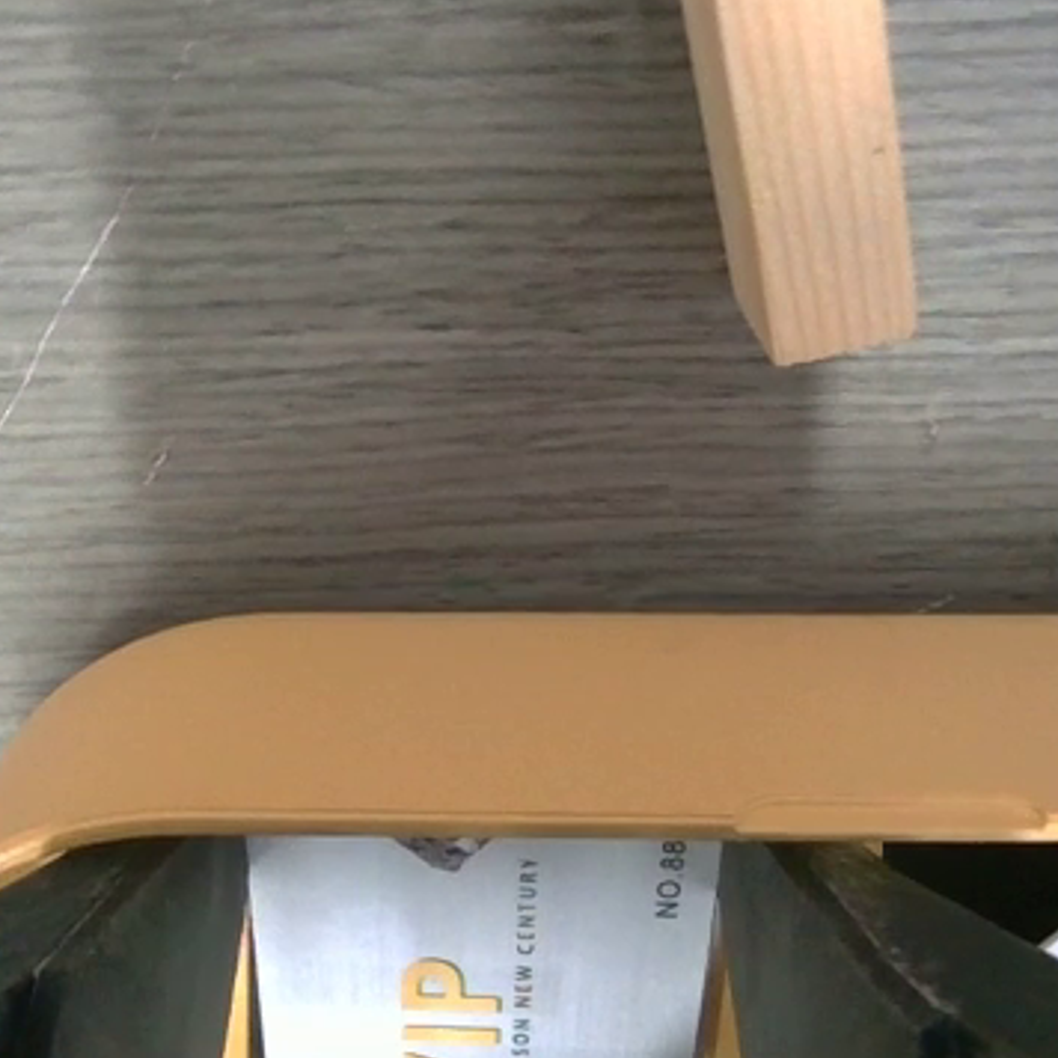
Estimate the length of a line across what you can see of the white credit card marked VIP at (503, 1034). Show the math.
Real size ≈ 5.4 cm
Edge pixels: (263, 1031), (696, 1038)
Size in pixels = √((696 − 263)² + (1038 − 1031)²) = 433 px
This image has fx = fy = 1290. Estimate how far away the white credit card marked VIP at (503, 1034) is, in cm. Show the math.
Depth = focal length × real size ÷ size in pixels = 1290 × 5.4 ÷ 433 = 16.1 cm
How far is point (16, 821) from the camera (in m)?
0.111
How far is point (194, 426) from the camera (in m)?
0.133
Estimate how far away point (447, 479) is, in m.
0.136
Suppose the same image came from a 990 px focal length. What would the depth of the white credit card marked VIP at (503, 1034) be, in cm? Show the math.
Depth = focal length × real size ÷ size in pixels = 990 × 5.4 ÷ 433 = 12.3 cm
